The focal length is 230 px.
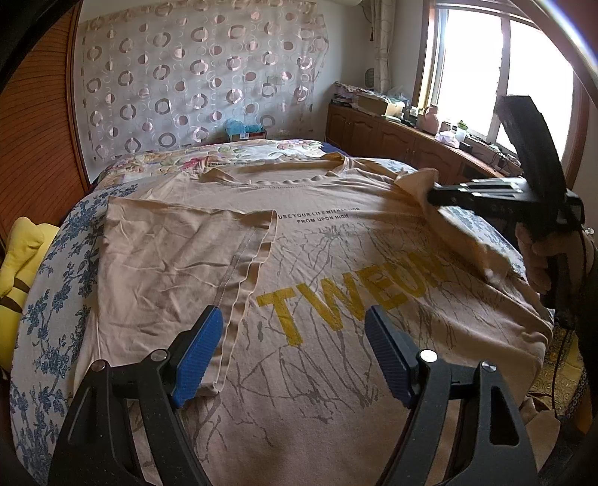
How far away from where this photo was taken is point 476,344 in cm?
13.4

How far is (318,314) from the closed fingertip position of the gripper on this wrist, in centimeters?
3.4

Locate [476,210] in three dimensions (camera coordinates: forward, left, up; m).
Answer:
(0.163, -0.172, 0.039)

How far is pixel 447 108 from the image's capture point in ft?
4.298

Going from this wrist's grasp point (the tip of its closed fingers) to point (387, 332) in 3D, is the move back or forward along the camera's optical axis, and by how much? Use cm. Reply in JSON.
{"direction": "back", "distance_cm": 4.6}

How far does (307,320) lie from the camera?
0.153 m

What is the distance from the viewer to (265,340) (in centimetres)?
13.9

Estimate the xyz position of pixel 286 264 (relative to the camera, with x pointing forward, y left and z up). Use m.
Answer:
(0.192, 0.005, -0.010)

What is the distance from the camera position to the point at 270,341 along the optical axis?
139mm

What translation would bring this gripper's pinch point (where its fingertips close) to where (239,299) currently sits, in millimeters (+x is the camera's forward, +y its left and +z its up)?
(30, 37, 1)

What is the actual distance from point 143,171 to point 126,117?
982 millimetres

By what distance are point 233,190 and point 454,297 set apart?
276mm

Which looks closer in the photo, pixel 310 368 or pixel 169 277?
pixel 310 368

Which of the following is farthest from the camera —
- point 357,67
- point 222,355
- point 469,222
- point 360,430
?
point 357,67

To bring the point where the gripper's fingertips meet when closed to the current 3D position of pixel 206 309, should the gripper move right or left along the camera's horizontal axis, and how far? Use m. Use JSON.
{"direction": "left", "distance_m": 0.041}

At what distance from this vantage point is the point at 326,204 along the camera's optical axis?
0.897ft

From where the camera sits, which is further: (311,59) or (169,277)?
(311,59)

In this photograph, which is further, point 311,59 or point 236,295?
point 311,59

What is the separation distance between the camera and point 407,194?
0.321 m

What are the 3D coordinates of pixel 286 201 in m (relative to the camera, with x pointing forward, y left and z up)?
(0.268, 0.008, 0.059)

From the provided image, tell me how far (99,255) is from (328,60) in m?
2.377

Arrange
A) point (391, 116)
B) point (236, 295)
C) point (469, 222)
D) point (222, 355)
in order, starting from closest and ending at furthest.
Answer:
point (222, 355)
point (236, 295)
point (469, 222)
point (391, 116)

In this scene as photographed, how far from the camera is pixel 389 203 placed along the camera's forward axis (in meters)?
0.294

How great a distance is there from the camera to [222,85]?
1483 mm

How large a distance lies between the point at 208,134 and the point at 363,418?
2.092m

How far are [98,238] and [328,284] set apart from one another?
9.97 inches

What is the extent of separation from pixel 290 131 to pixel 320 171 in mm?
1910
